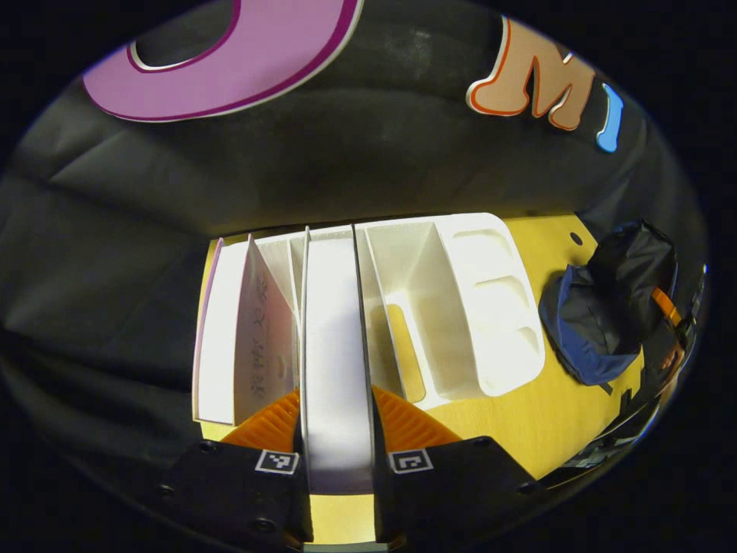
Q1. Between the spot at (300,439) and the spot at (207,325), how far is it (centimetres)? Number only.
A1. 10.9

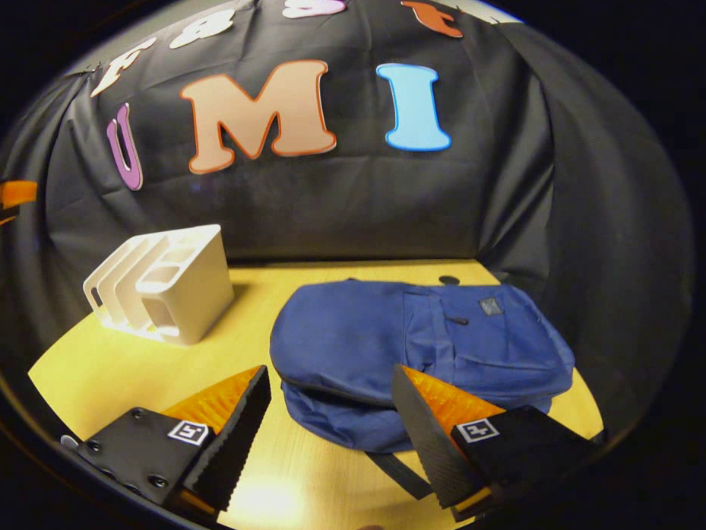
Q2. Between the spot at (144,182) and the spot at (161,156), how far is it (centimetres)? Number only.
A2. 10.4

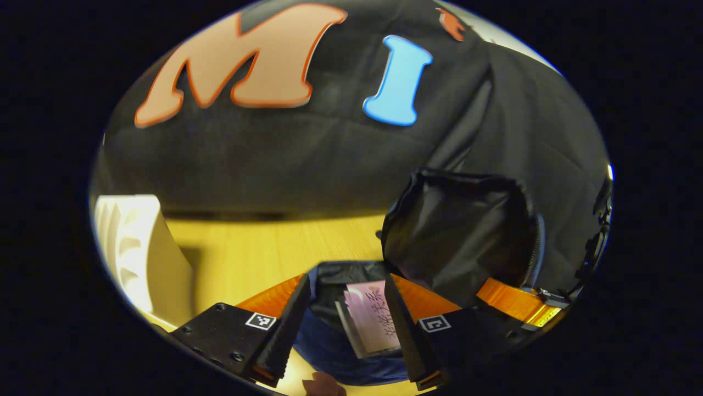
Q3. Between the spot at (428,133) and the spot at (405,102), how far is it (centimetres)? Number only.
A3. 13.4

